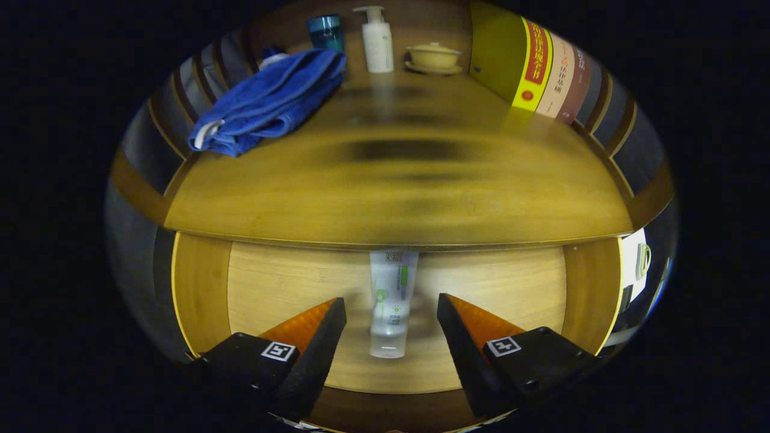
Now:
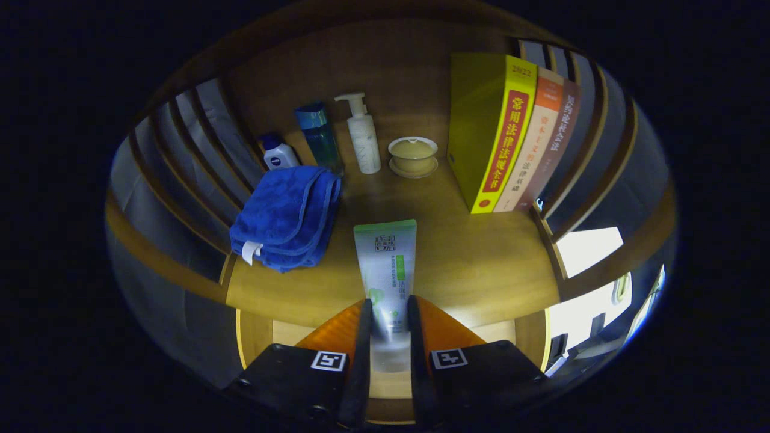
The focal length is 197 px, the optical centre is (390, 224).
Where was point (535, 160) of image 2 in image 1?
moved
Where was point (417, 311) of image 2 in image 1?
on the gripper
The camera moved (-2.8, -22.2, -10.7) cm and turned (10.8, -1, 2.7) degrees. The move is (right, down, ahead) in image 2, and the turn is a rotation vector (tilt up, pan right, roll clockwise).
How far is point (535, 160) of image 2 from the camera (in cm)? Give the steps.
Same point in image 1: it moved, so can't triangulate
Depth ≈ 18.7 cm
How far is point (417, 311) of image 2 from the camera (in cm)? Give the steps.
Same point in image 1: it moves with the camera, so can't triangulate
Depth ≈ 11.7 cm
